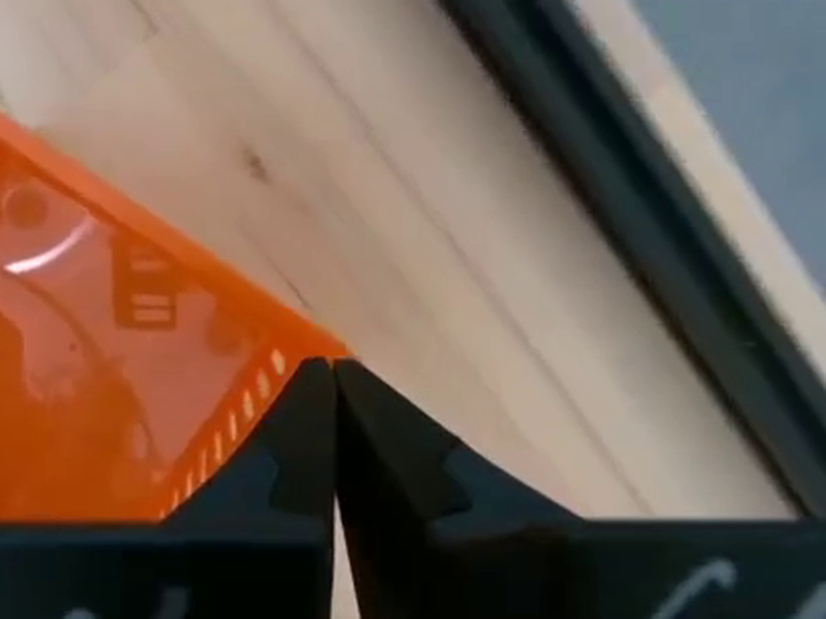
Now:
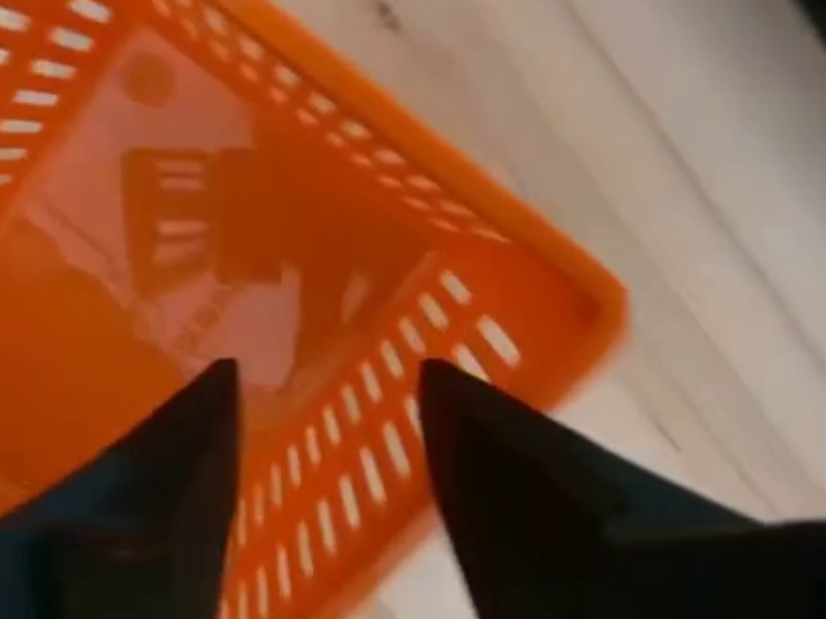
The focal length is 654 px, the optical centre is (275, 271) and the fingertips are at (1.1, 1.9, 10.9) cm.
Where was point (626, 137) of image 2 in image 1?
[444, 266]
